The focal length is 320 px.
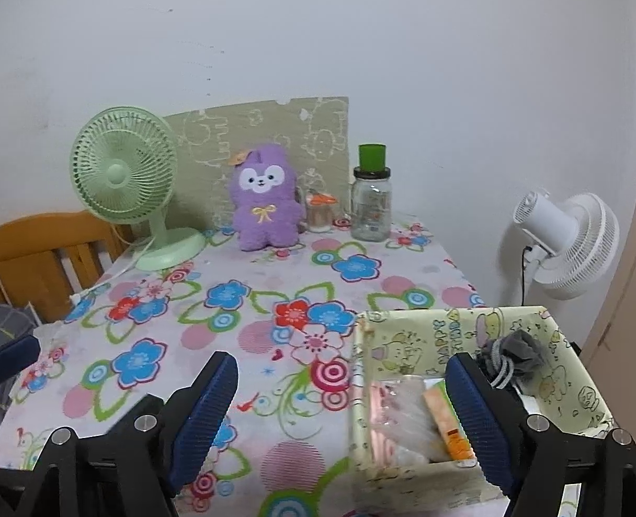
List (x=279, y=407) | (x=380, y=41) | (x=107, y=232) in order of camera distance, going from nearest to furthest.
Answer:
1. (x=279, y=407)
2. (x=380, y=41)
3. (x=107, y=232)

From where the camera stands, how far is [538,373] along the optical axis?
0.245 meters

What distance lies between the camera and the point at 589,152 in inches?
26.48

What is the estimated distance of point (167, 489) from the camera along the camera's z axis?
0.179 ft

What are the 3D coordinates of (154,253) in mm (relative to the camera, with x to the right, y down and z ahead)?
(-342, -13, 611)

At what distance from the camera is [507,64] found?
581 millimetres

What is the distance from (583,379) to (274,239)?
55.0 cm

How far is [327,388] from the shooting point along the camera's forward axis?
12.91 inches

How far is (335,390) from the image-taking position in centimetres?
32.4

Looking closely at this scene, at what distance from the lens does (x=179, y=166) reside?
68.3cm

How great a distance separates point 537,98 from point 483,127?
0.648 feet

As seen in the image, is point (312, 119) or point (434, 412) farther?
point (312, 119)

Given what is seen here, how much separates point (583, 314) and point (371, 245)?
1053 millimetres

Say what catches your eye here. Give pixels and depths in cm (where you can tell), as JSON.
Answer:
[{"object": "white fan", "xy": [571, 238], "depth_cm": 58.7}, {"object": "flat green-and-orange pack", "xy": [451, 429], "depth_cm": 19.0}, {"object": "green ribbed desk fan", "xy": [121, 175], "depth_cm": 45.6}, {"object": "glossy flower-print cloth", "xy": [291, 280], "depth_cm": 52.5}, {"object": "crinkly clear plastic packet", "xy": [404, 416]}, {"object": "pale green patterned board", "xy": [265, 128], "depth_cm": 66.2}]

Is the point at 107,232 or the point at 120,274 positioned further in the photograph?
the point at 107,232

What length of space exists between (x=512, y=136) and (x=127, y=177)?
0.856 m

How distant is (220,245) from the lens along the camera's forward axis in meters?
0.668

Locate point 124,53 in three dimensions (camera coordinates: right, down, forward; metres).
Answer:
(-0.459, -0.478, 0.536)
